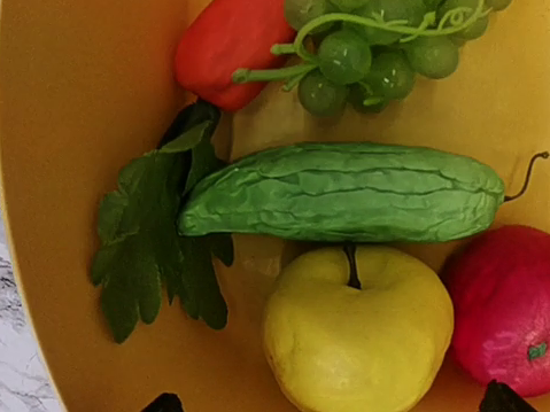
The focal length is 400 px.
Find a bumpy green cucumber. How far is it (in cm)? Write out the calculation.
Pixel: (340, 192)
Opposite edges: (340, 241), (341, 144)
Span in pixels = √((341 - 340)² + (241 - 144)²) = 97 px
True span ≈ 3.7 cm
Depth = focal length × true span / span in pixels = 400 × 3.7 / 97 = 15.3 cm
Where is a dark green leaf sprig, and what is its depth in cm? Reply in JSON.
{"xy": [157, 230], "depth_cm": 12.7}
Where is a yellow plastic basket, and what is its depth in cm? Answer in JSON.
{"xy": [70, 116], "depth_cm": 8.3}
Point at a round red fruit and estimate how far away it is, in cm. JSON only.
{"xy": [524, 310], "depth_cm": 13.1}
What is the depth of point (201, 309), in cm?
15.4
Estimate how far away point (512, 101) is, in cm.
17.2
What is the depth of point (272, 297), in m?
0.144
